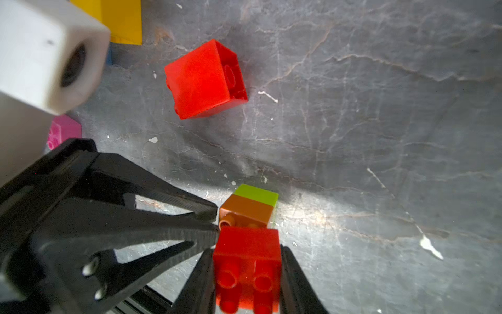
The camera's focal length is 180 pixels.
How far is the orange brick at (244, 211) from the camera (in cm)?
11.7
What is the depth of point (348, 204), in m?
0.120
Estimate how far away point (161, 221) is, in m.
0.093
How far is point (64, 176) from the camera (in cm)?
9.0
